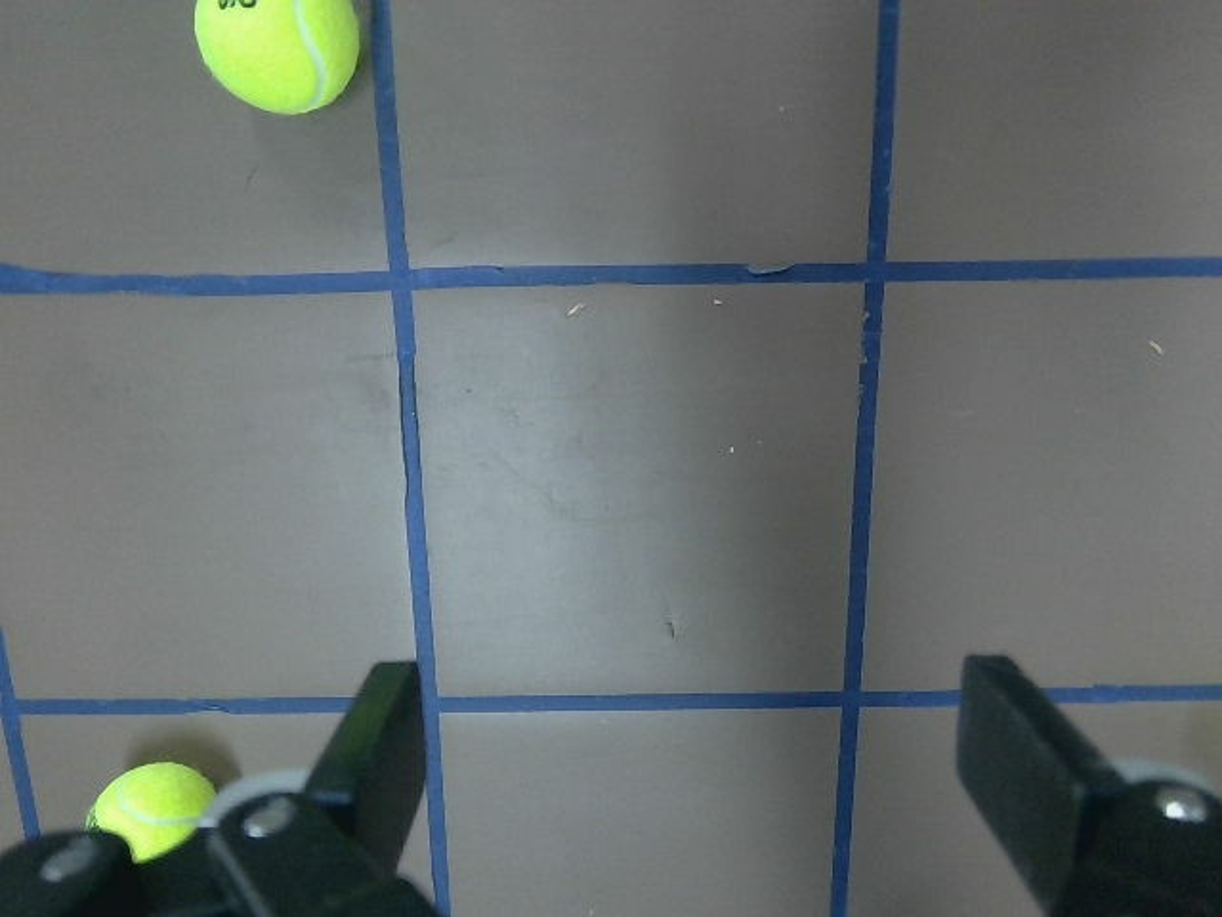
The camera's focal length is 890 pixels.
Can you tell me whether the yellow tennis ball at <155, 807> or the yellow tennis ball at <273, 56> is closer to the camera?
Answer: yellow tennis ball at <273, 56>
